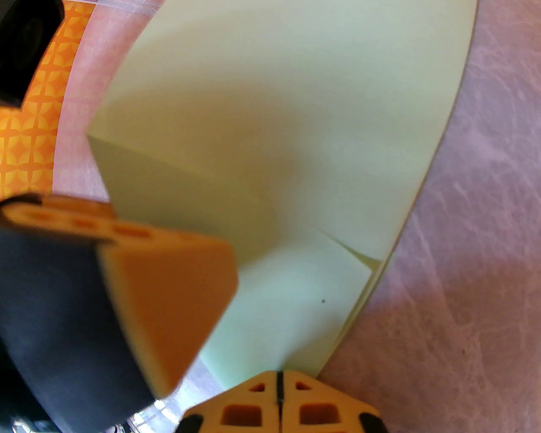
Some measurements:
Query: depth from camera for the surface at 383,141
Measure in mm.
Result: Depth: 64 mm.
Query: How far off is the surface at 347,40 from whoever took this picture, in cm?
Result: It's about 6.4 cm away.
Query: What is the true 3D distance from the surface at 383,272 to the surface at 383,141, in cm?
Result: Roughly 3.3 cm in a straight line.
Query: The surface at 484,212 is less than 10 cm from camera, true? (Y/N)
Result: Y
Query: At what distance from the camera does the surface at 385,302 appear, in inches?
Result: I'd estimate 2.7 in.
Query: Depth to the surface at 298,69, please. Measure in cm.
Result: I'd estimate 7.4 cm.
